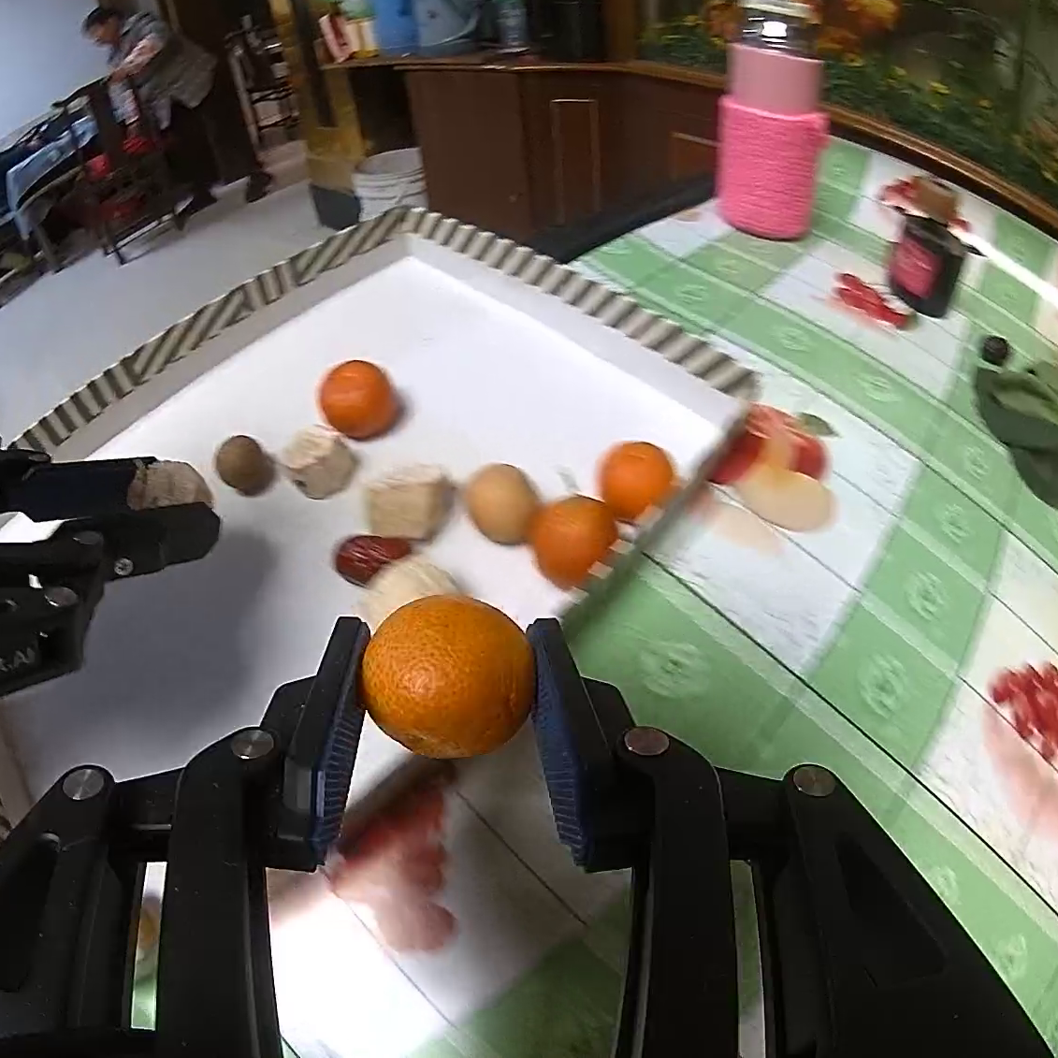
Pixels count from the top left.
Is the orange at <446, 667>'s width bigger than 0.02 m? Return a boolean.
true
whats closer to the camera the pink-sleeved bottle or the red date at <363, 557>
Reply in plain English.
Of the two, the pink-sleeved bottle and the red date at <363, 557>, the one nearest the camera is the red date.
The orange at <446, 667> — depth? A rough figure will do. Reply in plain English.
The camera depth at the orange at <446, 667> is 0.10 m.
